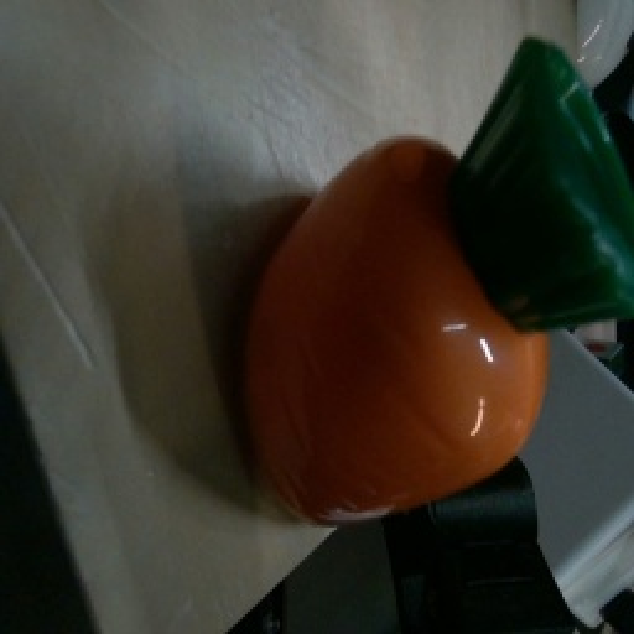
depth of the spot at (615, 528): 13.2 cm.
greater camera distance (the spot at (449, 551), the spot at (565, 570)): The spot at (565, 570).
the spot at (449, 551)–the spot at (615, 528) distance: 10.1 cm.
